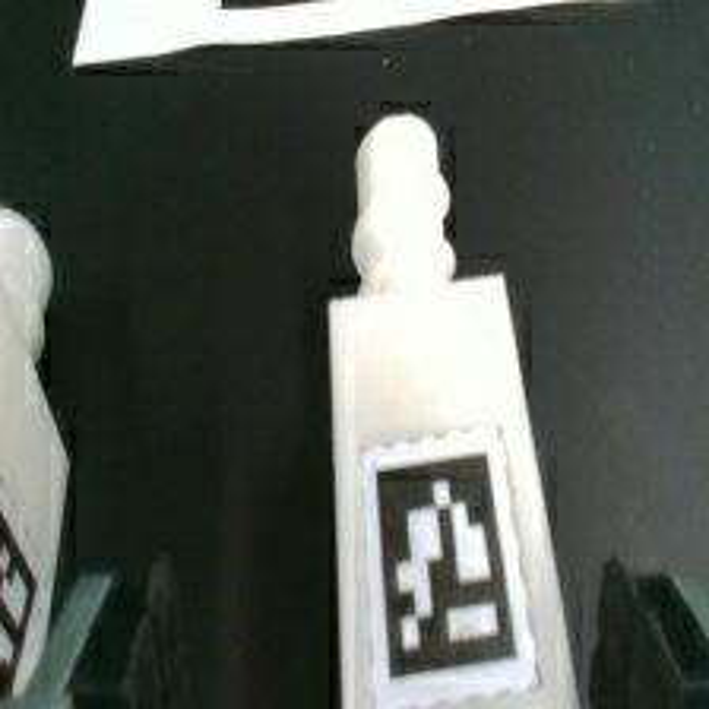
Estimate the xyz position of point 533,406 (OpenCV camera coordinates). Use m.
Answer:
(0.045, 0.008, 0.130)

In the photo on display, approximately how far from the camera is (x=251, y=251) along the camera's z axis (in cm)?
14.9

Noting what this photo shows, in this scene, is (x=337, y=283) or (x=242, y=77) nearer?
(x=337, y=283)

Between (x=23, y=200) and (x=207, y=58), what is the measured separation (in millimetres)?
64

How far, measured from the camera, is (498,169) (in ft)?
0.513

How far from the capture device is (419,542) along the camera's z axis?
0.272 feet

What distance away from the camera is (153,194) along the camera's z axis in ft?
0.517

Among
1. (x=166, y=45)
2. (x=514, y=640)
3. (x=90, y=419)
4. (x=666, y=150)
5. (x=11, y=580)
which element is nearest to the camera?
(x=514, y=640)

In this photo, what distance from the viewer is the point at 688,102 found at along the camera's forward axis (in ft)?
0.533

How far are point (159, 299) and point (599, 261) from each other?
12.7 cm

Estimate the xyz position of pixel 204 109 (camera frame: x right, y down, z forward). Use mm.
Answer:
(-52, -46, 169)

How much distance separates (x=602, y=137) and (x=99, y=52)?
0.568 ft

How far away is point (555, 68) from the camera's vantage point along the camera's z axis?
17.0cm

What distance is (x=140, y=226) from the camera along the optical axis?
15.4cm

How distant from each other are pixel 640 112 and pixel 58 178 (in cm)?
18.8

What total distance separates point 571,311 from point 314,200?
0.252ft

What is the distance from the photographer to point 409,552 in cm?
8.3

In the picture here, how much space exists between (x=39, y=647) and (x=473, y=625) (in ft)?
0.317

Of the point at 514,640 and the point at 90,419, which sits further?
the point at 90,419

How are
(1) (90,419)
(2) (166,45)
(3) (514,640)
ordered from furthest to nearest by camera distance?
1. (2) (166,45)
2. (1) (90,419)
3. (3) (514,640)

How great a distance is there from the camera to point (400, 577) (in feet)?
0.267

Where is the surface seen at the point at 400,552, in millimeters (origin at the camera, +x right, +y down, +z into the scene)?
(7, 19, 83)
